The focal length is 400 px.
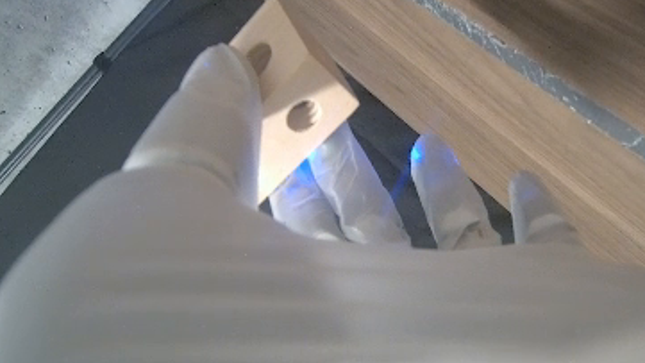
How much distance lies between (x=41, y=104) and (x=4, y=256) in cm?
26.4

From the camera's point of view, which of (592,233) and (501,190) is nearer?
(592,233)

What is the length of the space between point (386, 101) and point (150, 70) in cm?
46.8

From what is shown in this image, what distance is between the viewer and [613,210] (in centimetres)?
24.9

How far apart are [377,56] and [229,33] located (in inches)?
14.92

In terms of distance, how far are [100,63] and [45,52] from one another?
7.9cm

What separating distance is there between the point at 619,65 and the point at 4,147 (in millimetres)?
1007

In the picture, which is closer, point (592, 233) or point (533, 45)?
point (533, 45)

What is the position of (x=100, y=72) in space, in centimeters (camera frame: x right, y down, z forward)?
(-39.7, -17.6, 85.5)

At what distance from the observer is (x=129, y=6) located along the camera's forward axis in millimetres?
865

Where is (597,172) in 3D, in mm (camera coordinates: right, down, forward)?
(179, -6, 234)

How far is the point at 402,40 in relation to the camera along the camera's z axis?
0.348 metres

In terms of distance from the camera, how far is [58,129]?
33.93 inches

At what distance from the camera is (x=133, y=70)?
0.817 metres

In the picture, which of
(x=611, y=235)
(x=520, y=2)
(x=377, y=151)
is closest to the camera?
(x=520, y=2)

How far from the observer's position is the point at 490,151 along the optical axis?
36.2cm

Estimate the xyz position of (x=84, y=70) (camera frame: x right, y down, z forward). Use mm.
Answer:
(-436, -183, 880)

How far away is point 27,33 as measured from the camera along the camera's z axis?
79.9 centimetres

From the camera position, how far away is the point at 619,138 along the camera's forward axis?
0.642 feet

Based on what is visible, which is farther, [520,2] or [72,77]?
[72,77]

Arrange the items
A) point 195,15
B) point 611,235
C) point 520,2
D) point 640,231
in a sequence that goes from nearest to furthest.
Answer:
point 520,2 → point 640,231 → point 611,235 → point 195,15

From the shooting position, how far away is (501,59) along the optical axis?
242mm

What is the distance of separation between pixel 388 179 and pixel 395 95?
102 mm
